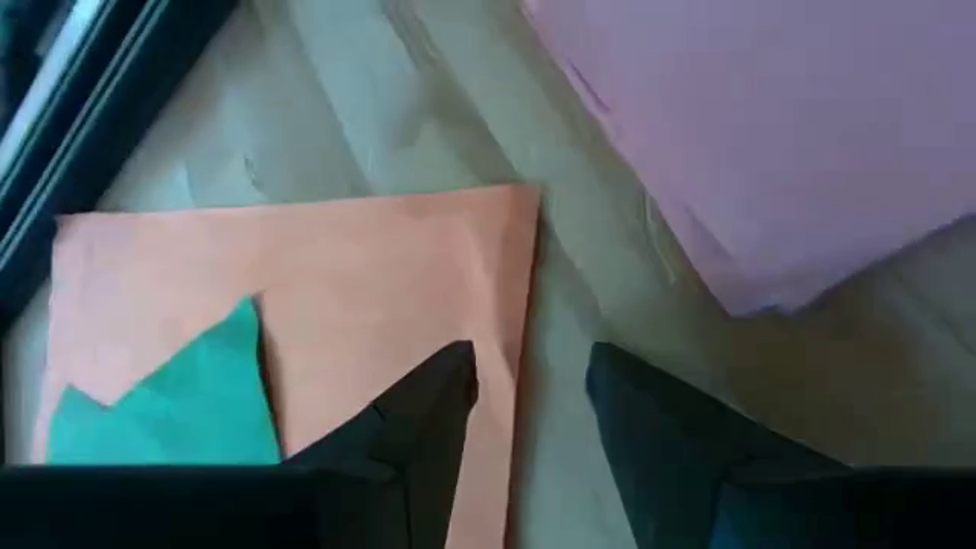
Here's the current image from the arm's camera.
end effector advance needed to reach the orange sheet at (305, 330) - 53 millimeters
the pink sheet at (763, 124) distance (gripper tips) - 69 millimeters
the orange sheet at (305, 330) horizontal side vs hand - Left
